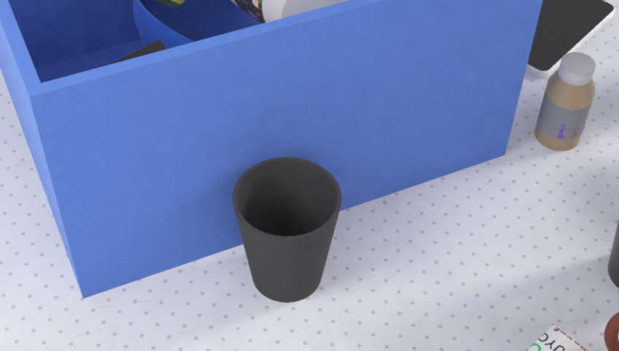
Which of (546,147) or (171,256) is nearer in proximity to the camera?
(171,256)

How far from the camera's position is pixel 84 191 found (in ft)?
2.248

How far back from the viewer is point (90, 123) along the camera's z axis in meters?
0.644

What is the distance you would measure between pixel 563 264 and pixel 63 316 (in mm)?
413

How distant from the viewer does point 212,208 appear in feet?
2.493

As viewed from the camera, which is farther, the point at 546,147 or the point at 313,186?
the point at 546,147

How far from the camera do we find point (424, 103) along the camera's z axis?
782 mm

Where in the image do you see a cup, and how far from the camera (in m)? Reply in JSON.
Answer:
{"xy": [287, 211], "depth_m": 0.779}

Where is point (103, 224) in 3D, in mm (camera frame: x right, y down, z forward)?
(-155, 36, 718)

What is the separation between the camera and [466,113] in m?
0.816

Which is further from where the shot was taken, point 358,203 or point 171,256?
point 358,203

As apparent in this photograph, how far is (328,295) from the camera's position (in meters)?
0.775

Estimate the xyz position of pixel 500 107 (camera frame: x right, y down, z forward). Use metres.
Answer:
(0.166, -0.059, 0.831)

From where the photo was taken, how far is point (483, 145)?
861 millimetres

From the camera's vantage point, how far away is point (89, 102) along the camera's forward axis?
2.069 ft

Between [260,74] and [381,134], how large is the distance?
0.147 m

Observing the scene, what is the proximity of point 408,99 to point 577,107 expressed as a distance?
17.8 centimetres

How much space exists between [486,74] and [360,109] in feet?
0.386
